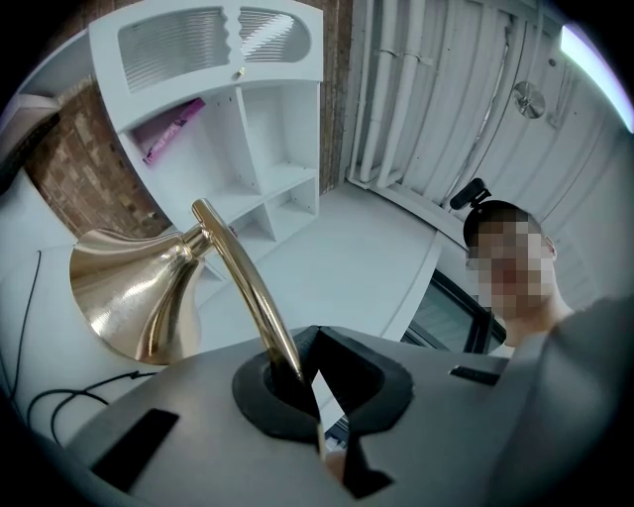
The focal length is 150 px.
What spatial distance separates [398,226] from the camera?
120.2 cm

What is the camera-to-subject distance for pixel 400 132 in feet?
2.52

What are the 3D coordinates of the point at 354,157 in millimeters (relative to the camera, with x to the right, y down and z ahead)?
(305, -824, 1134)

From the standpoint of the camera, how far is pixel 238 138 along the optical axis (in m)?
0.41

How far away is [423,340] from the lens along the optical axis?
867 mm

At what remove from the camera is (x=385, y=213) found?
1.29 m

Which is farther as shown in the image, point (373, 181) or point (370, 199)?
point (370, 199)

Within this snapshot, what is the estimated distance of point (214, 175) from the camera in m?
0.55

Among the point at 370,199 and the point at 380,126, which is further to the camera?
the point at 370,199

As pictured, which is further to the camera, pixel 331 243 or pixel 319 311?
pixel 331 243

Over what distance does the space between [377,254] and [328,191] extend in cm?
82.6

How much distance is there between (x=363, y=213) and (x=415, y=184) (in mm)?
674

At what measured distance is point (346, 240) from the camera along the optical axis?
3.546 ft

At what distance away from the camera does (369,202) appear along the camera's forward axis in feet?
4.51

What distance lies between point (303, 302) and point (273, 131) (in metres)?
0.93

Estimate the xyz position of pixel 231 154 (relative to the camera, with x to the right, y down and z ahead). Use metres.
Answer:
(-0.381, -0.434, 0.529)

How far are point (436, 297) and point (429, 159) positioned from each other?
1285 millimetres

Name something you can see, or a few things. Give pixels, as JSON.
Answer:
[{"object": "thin brass stem", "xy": [248, 297]}, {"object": "brass cone", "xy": [129, 297]}]
